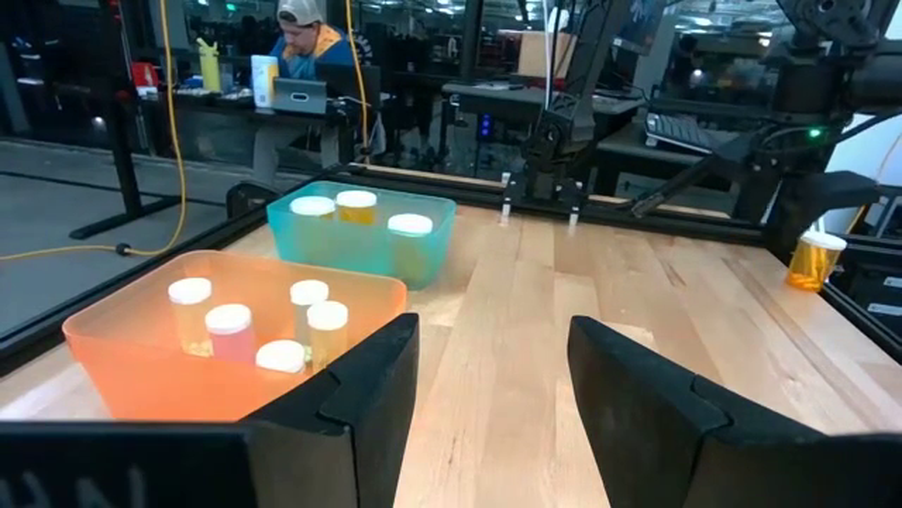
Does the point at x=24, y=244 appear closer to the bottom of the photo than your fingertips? no
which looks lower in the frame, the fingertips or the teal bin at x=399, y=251 the fingertips
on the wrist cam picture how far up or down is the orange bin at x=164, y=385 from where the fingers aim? 105mm down
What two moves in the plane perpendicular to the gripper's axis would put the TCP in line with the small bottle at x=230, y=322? 155mm to the left and 83mm down
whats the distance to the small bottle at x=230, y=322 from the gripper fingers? ~240mm
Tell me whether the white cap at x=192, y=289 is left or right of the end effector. left
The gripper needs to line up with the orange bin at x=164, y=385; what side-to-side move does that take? 181mm to the left
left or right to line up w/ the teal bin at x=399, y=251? left
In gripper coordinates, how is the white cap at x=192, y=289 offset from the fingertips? 197mm to the left, 75mm down and 197mm forward
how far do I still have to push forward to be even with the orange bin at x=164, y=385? ~127mm
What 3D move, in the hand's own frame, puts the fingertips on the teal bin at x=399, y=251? 67mm to the left, 95mm down and 338mm forward
